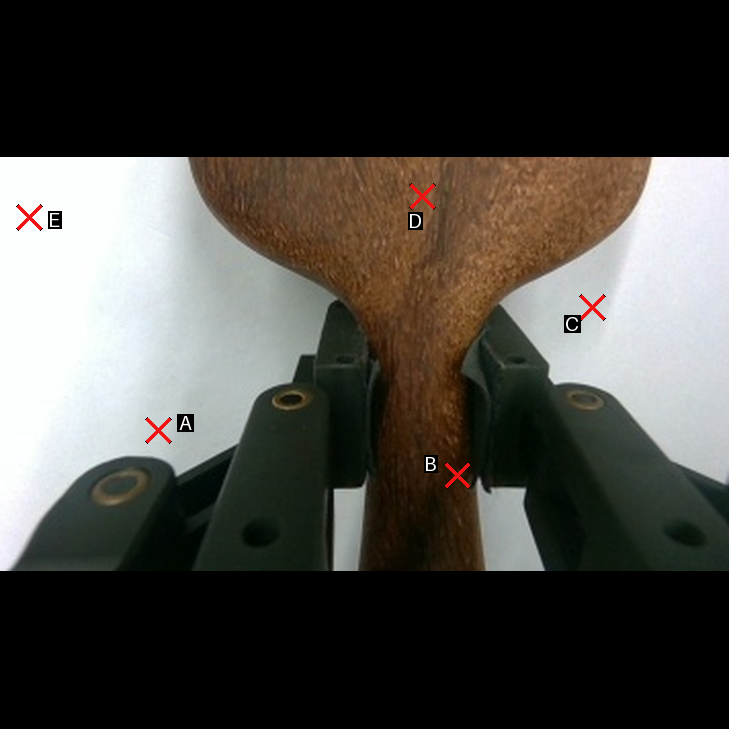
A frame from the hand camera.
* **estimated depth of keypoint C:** 109 millimeters.
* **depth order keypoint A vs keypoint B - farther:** Keypoint A.
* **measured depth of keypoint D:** 71 millimeters.
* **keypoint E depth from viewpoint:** 115 millimeters.
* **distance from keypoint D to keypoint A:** 88 millimeters.
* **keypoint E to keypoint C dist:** 145 millimeters.
